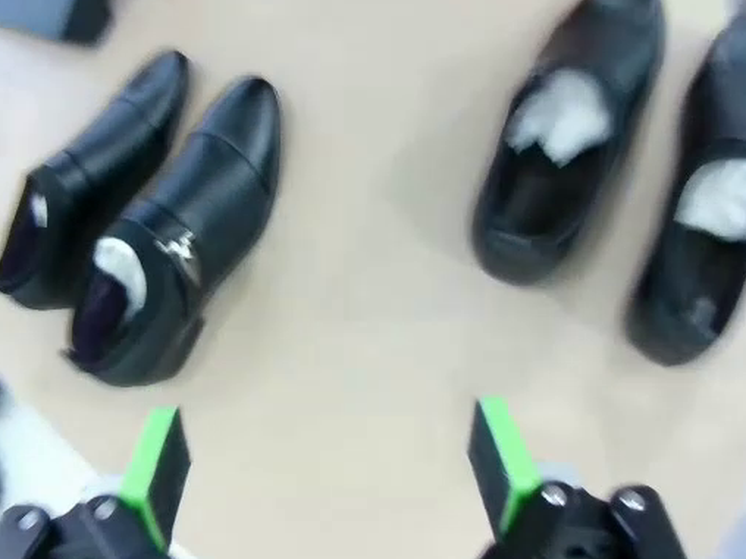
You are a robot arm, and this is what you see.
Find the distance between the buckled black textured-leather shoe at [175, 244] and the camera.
371 millimeters.
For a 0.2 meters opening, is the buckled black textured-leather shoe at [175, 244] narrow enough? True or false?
True.
